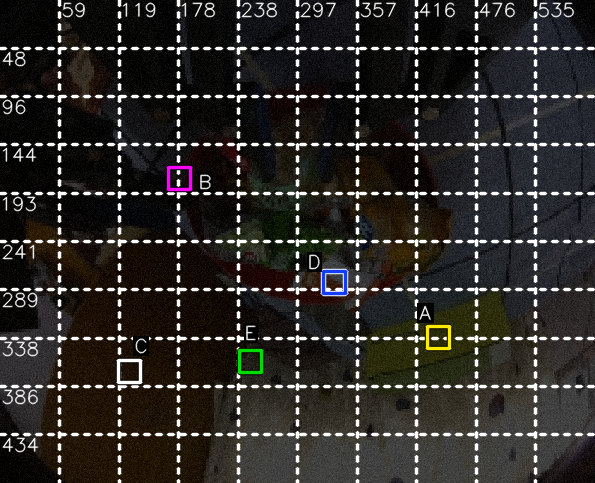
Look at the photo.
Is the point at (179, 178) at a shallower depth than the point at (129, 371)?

Yep

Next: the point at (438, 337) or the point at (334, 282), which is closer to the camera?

The point at (334, 282)

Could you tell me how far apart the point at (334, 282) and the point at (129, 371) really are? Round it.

83 cm

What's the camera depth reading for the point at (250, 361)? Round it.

85 cm

